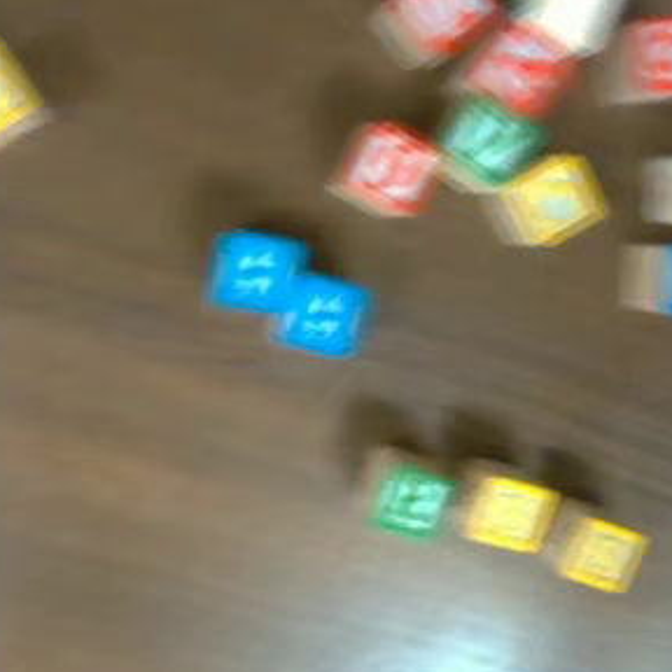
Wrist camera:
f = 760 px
<question>Looking through the camera, which side of the yellow-faced wooden cube at pixel (551,204) does the blue cube at pixel (255,257) sit on, left or right?</question>
<answer>left</answer>
<question>If the robot grabbed the yellow-faced wooden cube at pixel (551,204) when it meant to grab the blue cube at pixel (255,257), did it err to the left or right?</question>
<answer>right</answer>
